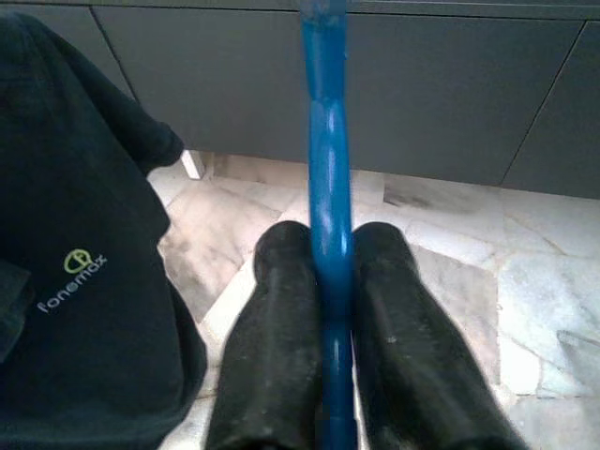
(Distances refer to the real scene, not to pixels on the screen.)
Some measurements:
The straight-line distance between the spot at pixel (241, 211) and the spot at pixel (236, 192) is 6.7 centimeters.
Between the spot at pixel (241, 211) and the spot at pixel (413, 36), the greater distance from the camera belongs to the spot at pixel (241, 211).
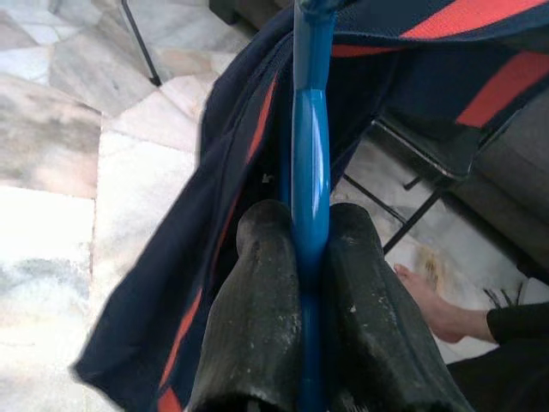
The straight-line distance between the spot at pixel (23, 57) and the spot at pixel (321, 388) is 118.3 centimeters.
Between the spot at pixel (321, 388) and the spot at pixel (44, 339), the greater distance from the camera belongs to the spot at pixel (44, 339).
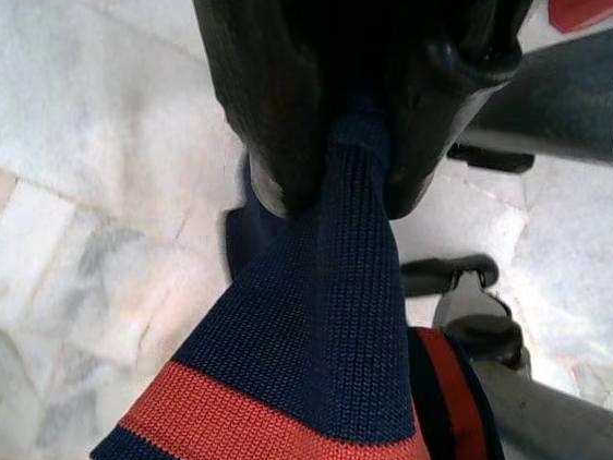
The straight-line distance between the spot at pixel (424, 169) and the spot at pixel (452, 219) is 68.8 centimeters.
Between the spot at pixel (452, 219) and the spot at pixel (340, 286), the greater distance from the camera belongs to the spot at pixel (452, 219).
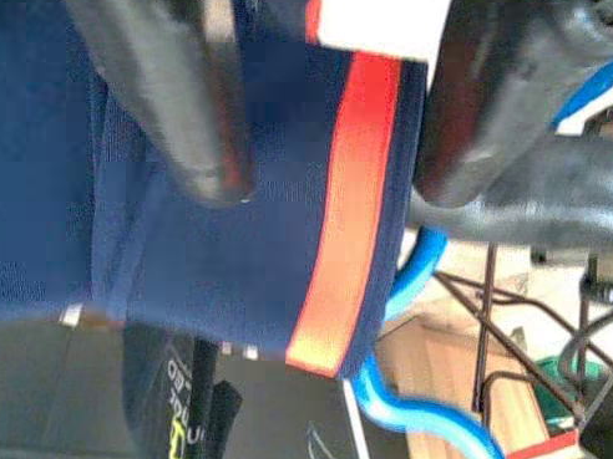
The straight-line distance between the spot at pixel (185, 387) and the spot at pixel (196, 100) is 80.0 centimeters.
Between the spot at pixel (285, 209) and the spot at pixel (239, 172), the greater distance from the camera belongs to the spot at pixel (285, 209).
